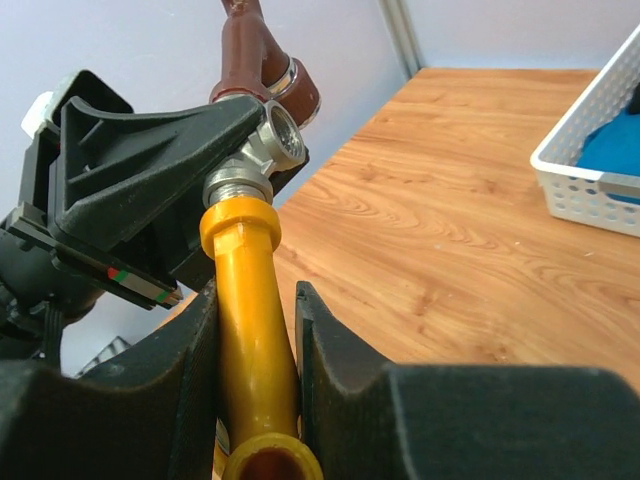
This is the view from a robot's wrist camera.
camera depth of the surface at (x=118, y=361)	8 centimetres
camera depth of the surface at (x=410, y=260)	52 centimetres
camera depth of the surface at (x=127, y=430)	5 centimetres
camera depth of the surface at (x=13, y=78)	47 centimetres
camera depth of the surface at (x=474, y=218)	52 centimetres
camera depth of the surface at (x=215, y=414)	10 centimetres
